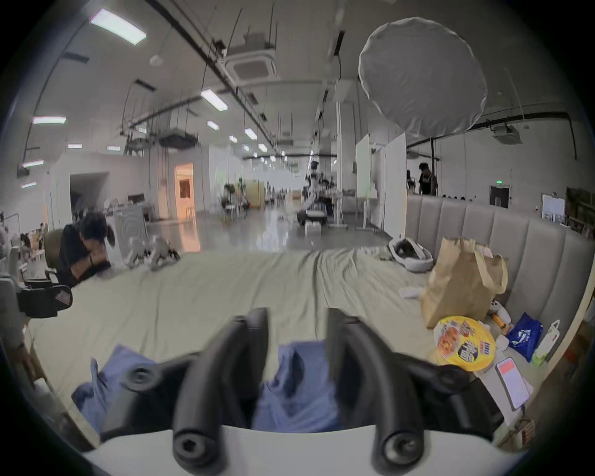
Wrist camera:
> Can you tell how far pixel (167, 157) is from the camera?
5.65 m.
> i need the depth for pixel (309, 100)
5.33 m.
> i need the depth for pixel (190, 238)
3.48 m.
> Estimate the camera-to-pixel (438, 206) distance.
0.68 m.
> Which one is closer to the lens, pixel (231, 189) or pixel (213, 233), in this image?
Pixel (213, 233).
